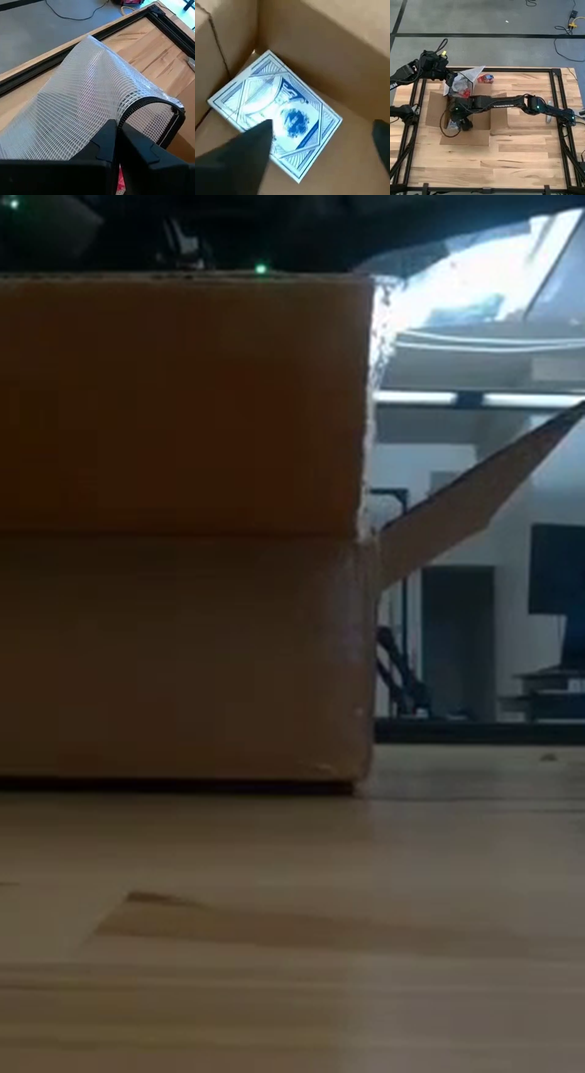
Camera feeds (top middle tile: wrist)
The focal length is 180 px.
Input: I want to know how far pixel (325, 154) is from the camera.
Output: 172 mm
Input: What's farther from the viewpoint: pixel (240, 153) or pixel (357, 141)?
Output: pixel (357, 141)
Input: From where the camera sits, does pixel (341, 160) lie nearer than pixel (259, 141)? Yes or no?
Output: no
Input: Let me check the distance from pixel (259, 141) to pixel (357, 141).
Output: 133 mm
Input: How long would a straight line from pixel (325, 154) to pixel (324, 156) be?
Output: 2 mm
